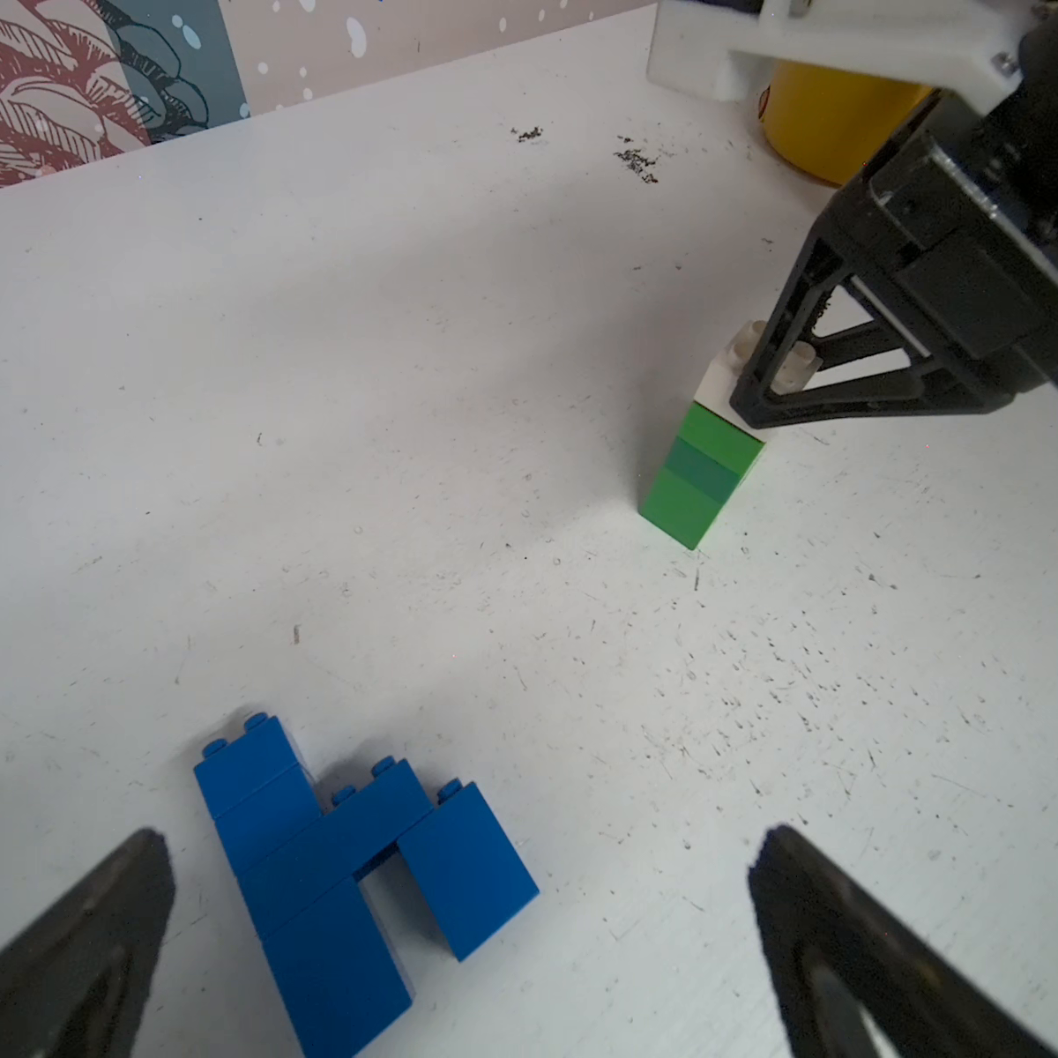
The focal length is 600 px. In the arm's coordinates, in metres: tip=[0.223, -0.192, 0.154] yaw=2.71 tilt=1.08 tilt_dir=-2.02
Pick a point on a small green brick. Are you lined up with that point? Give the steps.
Small green brick: at (713, 435)
Where the gripper would land if lowered straight down: (449, 904)
Error right in the image ≈ 0.108 m
Error up in the image ≈ 0.153 m
Image right, in the arm's axes = (cos(yaw), sin(yaw)) = (cos(2.71), sin(2.71)) = (-0.908, 0.418)
Image up, in the arm's axes = (-sin(yaw), cos(yaw)) = (-0.418, -0.908)
Move = error right * image right + error up * image up = 0.108 * (-0.908, 0.418) + 0.153 * (-0.418, -0.908) = (-0.162, -0.094) m
Goal = tip + move = (0.223, -0.192) + (-0.162, -0.094) = (0.061, -0.286) m
Distance to move = sqrt((-0.162)^2 + (-0.094)^2) = 0.187 m
Lined up (within 0.02 m)? 0.187 >= 0.02, so no
